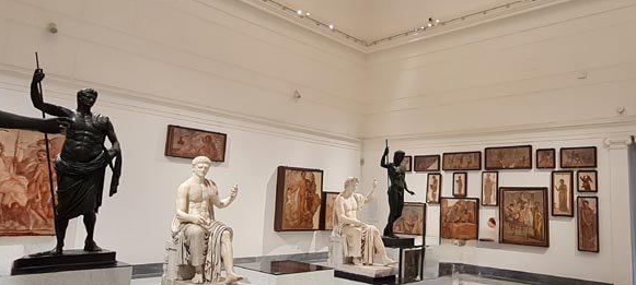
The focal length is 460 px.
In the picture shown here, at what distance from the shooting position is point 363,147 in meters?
15.4

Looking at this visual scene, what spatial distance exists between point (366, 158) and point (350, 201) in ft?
18.5

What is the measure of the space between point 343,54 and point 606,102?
26.3 ft

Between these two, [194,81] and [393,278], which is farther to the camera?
[194,81]

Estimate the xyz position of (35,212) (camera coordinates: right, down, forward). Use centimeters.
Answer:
(-514, 130, 926)

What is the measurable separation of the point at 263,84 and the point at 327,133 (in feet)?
8.50

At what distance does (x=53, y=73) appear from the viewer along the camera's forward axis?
31.9ft

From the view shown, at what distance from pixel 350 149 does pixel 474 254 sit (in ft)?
17.6

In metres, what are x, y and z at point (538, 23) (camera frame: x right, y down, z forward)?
(5.70, -3.08, 11.35)

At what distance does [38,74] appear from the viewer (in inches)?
234

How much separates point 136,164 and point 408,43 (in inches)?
338

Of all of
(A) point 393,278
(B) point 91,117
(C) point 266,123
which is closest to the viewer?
(B) point 91,117

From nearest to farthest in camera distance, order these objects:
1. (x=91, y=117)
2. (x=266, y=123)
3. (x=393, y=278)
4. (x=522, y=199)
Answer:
(x=91, y=117) < (x=393, y=278) < (x=522, y=199) < (x=266, y=123)

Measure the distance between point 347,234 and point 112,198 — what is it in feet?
16.2

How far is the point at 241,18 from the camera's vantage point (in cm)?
1270

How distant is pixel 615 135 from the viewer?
9.57 meters

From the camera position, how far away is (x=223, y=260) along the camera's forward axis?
21.6 ft

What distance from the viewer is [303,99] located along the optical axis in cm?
1391

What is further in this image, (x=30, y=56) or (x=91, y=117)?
(x=30, y=56)

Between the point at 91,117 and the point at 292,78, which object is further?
the point at 292,78

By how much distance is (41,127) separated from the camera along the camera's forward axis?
302 cm

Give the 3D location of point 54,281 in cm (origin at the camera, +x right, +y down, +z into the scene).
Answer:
(-305, 164, 585)

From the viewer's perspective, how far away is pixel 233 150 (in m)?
12.2
